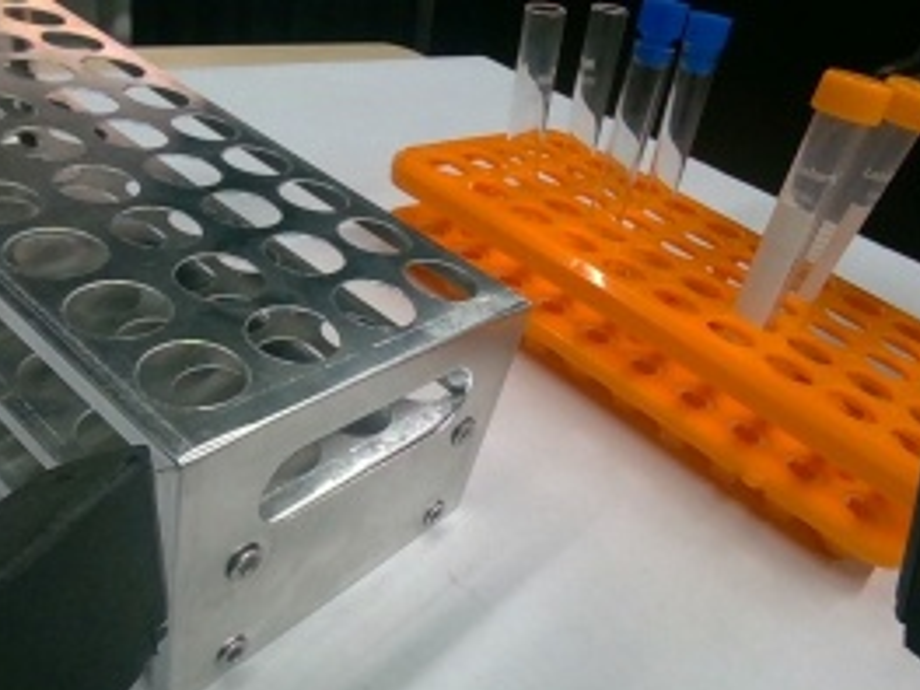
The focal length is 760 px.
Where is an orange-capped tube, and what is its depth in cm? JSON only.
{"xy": [851, 96], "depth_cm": 22.2}
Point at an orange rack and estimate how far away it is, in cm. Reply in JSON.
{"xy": [809, 404], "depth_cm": 23.6}
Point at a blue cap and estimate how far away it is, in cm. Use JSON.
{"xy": [659, 40], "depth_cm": 25.9}
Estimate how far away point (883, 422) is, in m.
0.239
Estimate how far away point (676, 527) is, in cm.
25.1
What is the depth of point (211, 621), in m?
0.153
